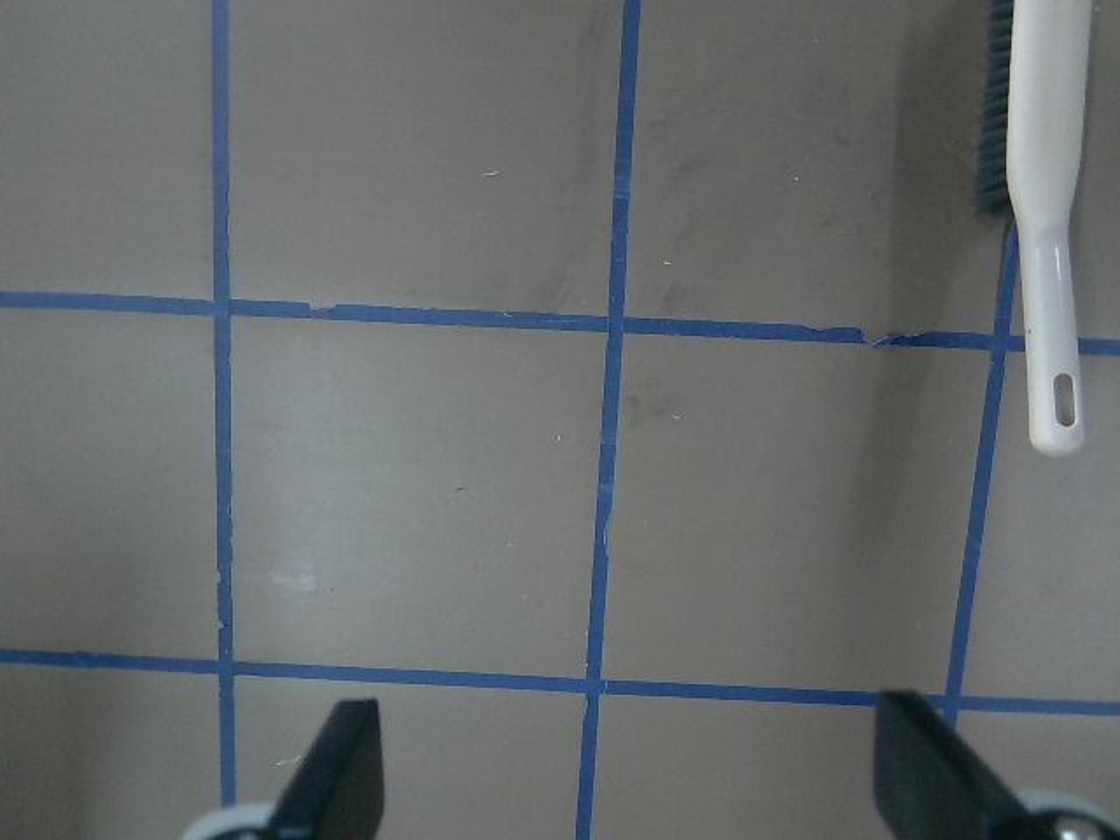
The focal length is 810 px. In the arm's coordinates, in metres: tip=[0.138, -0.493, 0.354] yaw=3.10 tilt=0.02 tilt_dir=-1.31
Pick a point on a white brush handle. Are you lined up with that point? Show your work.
White brush handle: at (1052, 27)
Where the gripper would land: (590, 464)
Error right in the image ≈ 0.242 m
Error up in the image ≈ 0.235 m
Image right, in the arm's axes = (cos(yaw), sin(yaw)) = (cos(3.10), sin(3.10)) = (-0.999, 0.042)
Image up, in the arm's axes = (-sin(yaw), cos(yaw)) = (-0.042, -0.999)
Move = error right * image right + error up * image up = 0.242 * (-0.999, 0.042) + 0.235 * (-0.042, -0.999) = (-0.252, -0.225) m
New position = tip + move = (0.138, -0.493) + (-0.252, -0.225) = (-0.114, -0.718) m
Distance to move = sqrt((-0.252)^2 + (-0.225)^2) = 0.338 m
Lined up (within 0.02 m)? 0.338 >= 0.02, so no
